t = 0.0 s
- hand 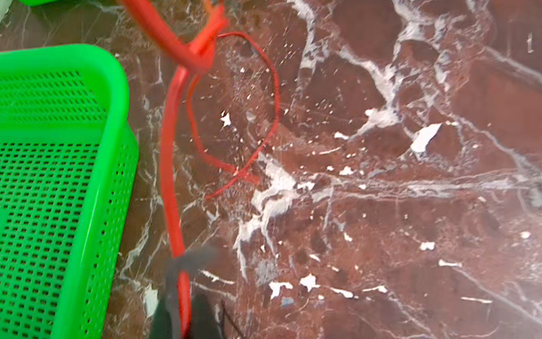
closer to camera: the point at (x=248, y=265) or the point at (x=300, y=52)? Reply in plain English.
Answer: That's the point at (x=248, y=265).
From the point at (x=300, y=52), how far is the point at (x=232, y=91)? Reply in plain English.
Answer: The distance is about 7.2 centimeters.
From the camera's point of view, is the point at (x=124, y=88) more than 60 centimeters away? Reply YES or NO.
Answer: NO
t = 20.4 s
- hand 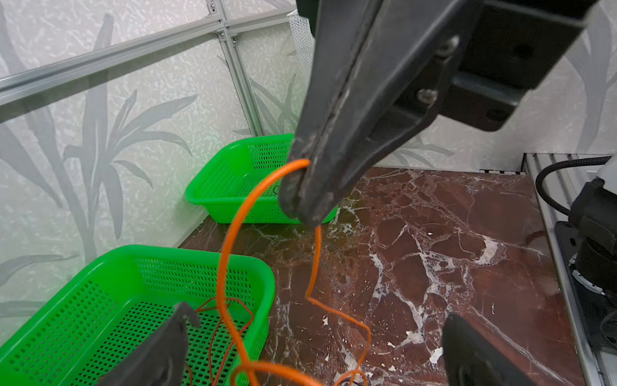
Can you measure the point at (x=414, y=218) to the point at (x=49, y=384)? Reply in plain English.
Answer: Approximately 65.0 centimeters.
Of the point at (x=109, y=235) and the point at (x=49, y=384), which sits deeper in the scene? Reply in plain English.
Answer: The point at (x=109, y=235) is farther.
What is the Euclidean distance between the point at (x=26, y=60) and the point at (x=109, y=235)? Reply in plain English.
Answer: It's about 30.7 centimeters.
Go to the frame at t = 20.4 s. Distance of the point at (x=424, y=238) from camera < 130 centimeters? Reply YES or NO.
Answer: YES
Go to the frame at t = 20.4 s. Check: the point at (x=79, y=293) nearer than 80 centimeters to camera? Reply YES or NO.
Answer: YES
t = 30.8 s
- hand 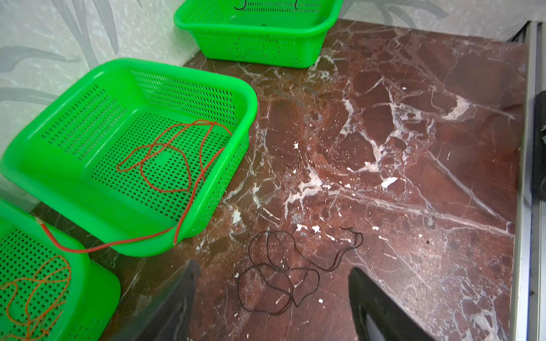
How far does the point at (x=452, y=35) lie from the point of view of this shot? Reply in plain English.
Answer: Depth: 42.9 centimeters.
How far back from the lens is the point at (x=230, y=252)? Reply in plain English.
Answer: It's roughly 28.1 centimeters from the lens.
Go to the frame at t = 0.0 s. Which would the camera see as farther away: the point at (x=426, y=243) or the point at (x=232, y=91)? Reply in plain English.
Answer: I'd go with the point at (x=232, y=91).
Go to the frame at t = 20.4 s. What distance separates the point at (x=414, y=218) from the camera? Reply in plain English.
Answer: 56.1 centimeters from the camera.
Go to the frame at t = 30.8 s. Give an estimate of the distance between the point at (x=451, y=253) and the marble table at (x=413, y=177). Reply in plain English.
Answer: 10.3 centimeters
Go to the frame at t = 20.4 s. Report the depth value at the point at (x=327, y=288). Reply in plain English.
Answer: Close to 48.9 centimeters.
